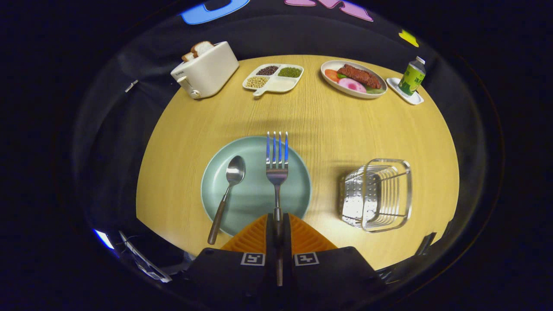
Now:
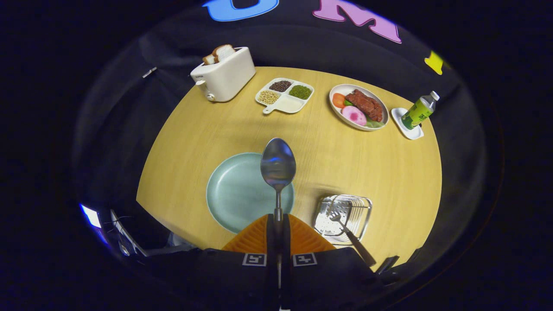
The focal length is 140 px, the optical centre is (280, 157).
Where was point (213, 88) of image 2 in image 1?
[196, 84]
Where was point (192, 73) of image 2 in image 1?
[172, 72]
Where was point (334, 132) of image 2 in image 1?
[336, 104]
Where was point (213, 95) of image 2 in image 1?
[197, 91]
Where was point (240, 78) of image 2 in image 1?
[224, 72]
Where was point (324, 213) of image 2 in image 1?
[353, 193]
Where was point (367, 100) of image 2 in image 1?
[360, 71]
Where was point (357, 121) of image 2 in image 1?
[357, 90]
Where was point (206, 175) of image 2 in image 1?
[200, 174]
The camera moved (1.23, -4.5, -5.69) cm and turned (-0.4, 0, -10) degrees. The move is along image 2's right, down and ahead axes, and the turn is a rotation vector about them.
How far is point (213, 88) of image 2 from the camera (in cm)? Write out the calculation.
Same point in image 1: (196, 84)
Lens distortion: too large to triangulate
Depth by eye ≈ 35.8 cm
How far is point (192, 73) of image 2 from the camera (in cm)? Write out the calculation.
Same point in image 1: (172, 72)
Lens distortion: too large to triangulate
Depth by eye ≈ 29.3 cm
